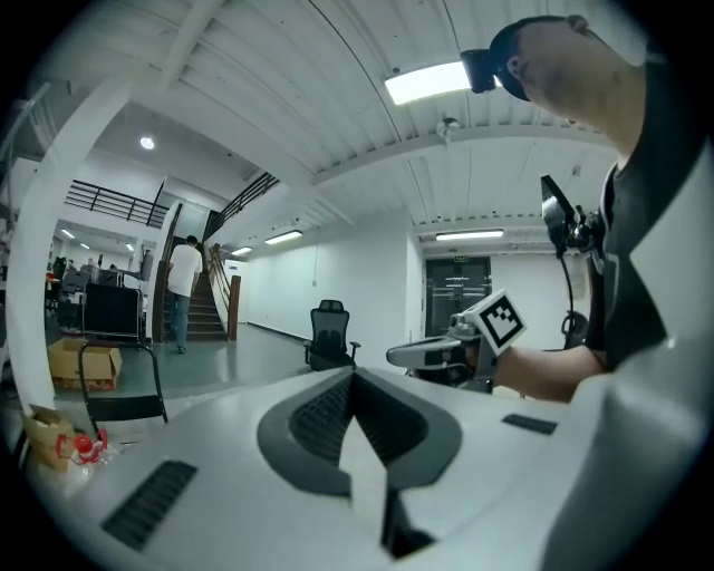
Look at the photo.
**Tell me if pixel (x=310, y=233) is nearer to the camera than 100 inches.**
no

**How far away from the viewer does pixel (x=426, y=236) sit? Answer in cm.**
396.5 centimeters

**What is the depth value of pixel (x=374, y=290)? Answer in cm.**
283.3 centimeters

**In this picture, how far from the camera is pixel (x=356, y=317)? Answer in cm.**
294.0 centimeters

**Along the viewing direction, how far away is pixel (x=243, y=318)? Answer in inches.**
194.2 inches

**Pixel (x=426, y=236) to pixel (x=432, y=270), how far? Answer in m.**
1.336 meters

